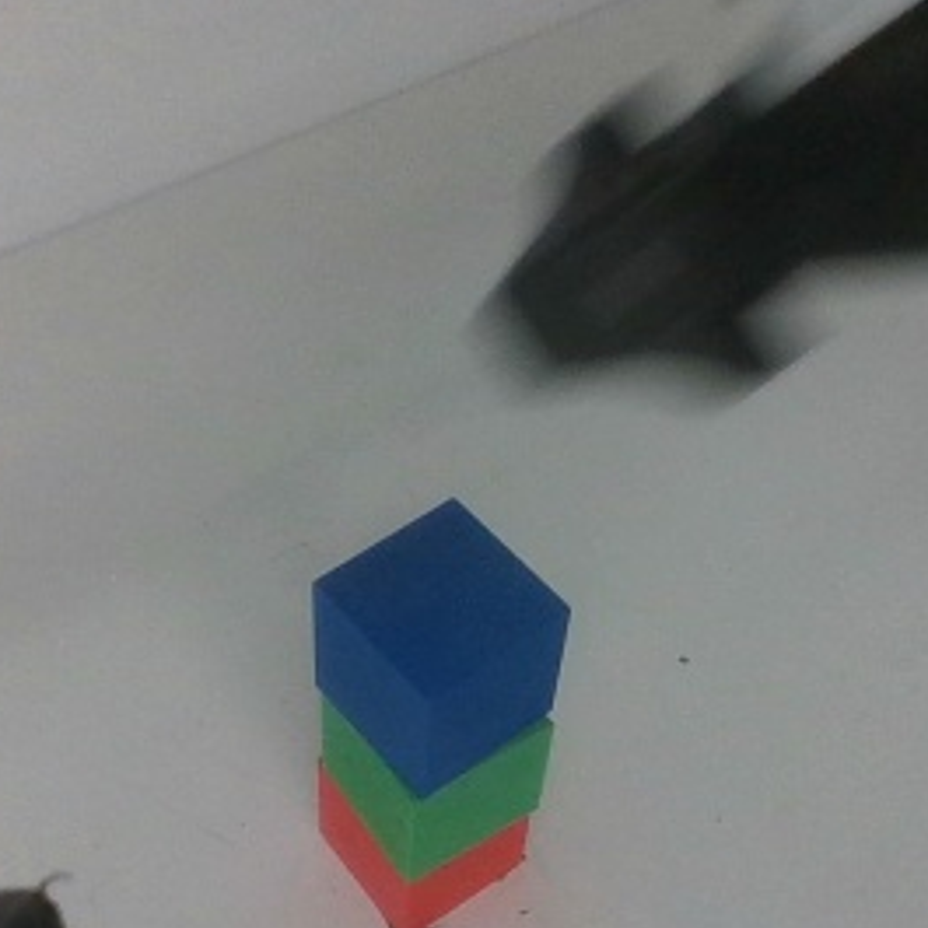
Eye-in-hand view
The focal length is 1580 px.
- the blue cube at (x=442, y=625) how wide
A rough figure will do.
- 7 cm
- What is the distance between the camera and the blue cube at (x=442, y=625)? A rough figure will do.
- 42 cm
